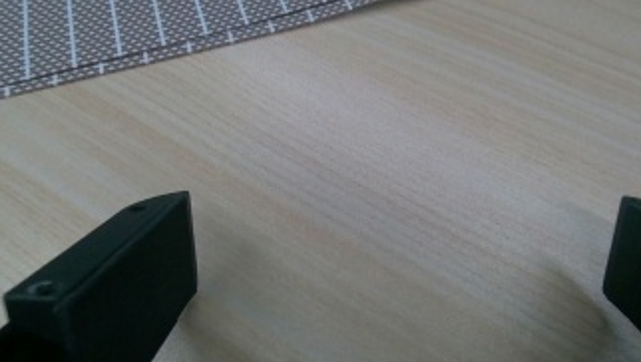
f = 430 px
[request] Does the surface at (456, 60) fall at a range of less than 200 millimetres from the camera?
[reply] Yes.
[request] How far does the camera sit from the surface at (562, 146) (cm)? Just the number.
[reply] 11.4
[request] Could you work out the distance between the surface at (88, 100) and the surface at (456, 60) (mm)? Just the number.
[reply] 109
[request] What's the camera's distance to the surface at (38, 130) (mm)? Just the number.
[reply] 124
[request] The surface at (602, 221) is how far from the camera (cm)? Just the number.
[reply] 10.4
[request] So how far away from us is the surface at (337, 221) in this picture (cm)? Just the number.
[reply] 10.8
